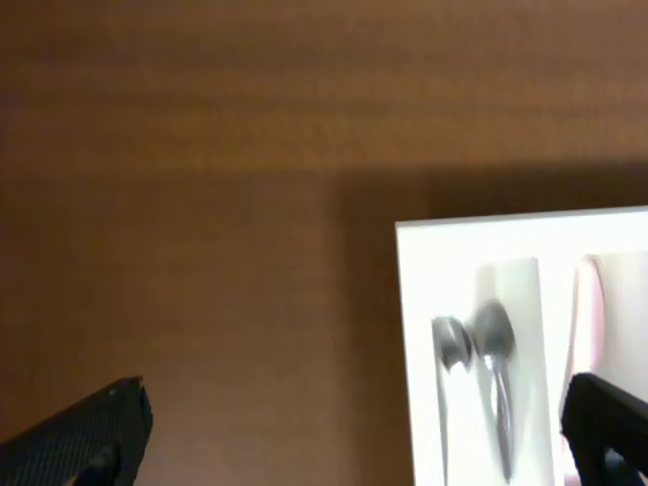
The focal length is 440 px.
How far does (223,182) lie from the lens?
1.079 feet

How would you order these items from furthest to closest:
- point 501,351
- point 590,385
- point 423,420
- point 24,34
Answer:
point 24,34 → point 501,351 → point 423,420 → point 590,385

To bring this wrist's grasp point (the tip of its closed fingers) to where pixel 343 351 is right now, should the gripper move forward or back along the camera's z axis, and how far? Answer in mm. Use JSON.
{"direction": "forward", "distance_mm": 226}

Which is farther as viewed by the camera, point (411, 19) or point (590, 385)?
point (411, 19)

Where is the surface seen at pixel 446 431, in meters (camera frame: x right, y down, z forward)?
(0.091, 0.139, 0.316)

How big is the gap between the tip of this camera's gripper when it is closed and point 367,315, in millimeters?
228

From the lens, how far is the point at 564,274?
12.46 inches

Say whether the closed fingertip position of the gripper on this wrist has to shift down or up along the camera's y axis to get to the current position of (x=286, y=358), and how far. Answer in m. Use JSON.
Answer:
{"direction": "down", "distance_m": 0.050}

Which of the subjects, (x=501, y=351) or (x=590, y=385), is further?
(x=501, y=351)

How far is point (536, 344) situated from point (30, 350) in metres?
0.354

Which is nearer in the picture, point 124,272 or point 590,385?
point 590,385

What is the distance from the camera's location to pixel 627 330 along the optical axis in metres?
0.293

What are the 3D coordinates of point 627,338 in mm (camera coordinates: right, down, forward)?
(217, 68, 294)

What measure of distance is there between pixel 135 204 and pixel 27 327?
0.116 m

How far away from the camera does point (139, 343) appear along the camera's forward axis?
32.6cm

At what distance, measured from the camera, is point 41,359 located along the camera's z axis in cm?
32.8

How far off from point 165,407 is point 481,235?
0.824ft

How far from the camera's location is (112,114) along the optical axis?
1.092 feet

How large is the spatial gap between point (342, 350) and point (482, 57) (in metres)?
0.246

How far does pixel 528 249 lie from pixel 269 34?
0.796 feet

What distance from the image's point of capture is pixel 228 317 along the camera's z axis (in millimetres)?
324

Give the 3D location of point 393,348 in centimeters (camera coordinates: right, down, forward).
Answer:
(5.2, 7.8, 32.0)

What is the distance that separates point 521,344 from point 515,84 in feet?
0.644

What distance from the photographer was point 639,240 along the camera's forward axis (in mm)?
271

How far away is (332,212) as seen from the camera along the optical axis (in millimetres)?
325

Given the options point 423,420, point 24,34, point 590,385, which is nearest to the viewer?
point 590,385

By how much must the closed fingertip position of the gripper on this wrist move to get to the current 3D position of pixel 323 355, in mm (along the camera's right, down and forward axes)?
(-7, 48, 226)
